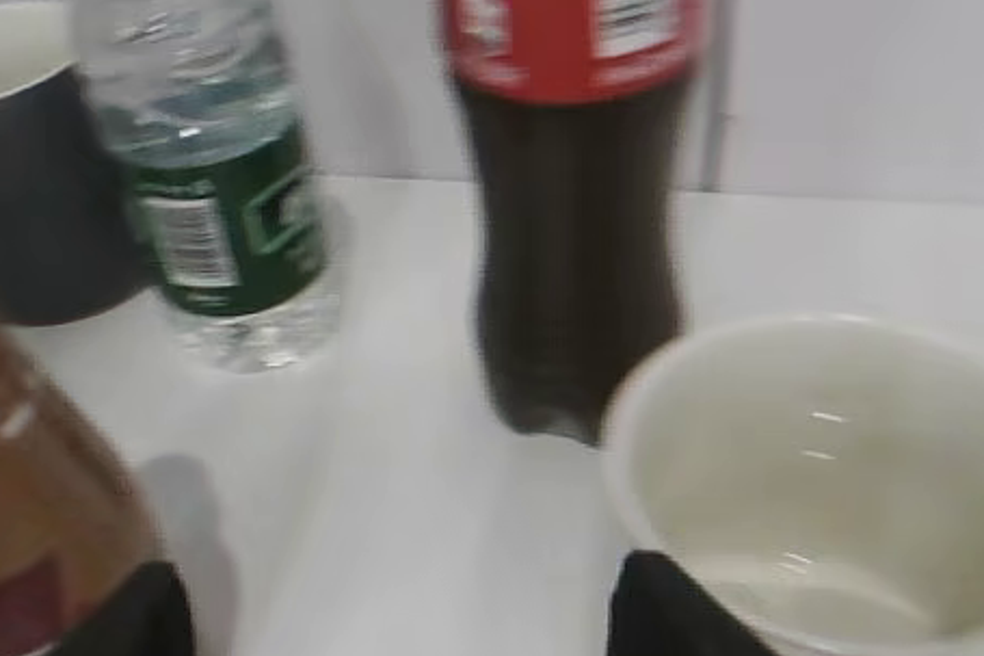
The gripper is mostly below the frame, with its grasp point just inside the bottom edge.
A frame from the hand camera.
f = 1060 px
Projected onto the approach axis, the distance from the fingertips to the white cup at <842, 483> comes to 99 millimetres.
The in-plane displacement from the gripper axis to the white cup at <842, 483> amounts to 95 millimetres right and 33 millimetres down.
